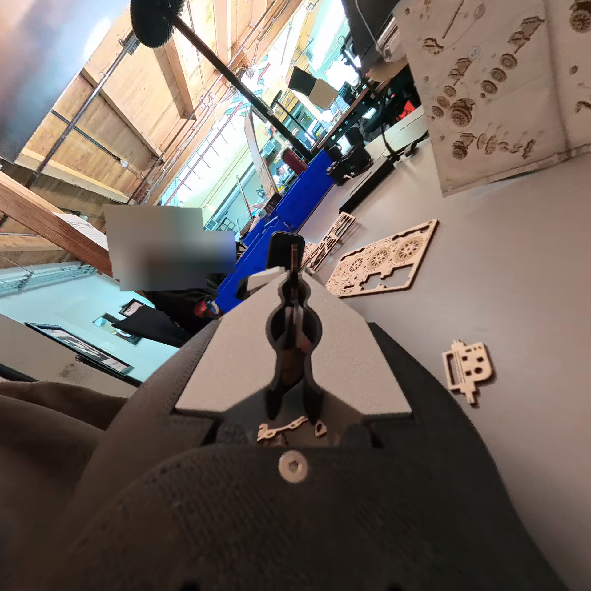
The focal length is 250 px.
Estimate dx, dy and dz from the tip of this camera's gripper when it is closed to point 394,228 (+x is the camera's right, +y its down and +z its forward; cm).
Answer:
(13.1, -7.5, 17.7)

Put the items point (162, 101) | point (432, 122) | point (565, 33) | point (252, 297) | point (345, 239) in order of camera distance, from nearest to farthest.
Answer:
point (252, 297), point (565, 33), point (432, 122), point (345, 239), point (162, 101)

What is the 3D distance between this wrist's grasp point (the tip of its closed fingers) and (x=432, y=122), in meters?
0.214

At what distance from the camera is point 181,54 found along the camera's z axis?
3.841 meters

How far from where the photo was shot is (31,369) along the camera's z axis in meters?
3.168

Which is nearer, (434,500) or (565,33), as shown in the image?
(434,500)

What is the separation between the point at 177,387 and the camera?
0.070 m

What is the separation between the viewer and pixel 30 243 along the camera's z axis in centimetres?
376.1

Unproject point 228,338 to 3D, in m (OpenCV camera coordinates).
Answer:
(-0.023, 0.015, 0.086)

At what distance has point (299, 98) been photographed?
4.860 meters

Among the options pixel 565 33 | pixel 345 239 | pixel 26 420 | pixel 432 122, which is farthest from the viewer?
pixel 345 239

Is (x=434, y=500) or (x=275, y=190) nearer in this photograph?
(x=434, y=500)

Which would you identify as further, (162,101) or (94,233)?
(162,101)

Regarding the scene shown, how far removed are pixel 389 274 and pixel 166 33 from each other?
6.827 ft

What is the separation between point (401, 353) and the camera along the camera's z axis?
0.267 feet

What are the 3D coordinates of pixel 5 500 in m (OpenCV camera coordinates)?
(-0.265, 0.188, 0.227)

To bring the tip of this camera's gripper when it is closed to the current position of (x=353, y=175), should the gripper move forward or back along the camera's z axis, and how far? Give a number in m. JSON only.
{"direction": "forward", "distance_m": 0.559}

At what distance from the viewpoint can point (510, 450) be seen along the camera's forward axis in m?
0.113

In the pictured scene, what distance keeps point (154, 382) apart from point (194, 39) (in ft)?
6.535

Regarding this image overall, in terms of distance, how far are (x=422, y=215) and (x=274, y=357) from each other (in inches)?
11.41

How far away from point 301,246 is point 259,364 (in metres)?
0.252

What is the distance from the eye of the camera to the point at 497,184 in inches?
8.81

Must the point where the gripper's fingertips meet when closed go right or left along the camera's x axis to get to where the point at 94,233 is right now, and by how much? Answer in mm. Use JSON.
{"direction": "left", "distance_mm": 1482}

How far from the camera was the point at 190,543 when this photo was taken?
4.1 cm

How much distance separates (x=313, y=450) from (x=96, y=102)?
5133 mm

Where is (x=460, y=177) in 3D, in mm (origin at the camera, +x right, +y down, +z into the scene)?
(157, -113, 236)
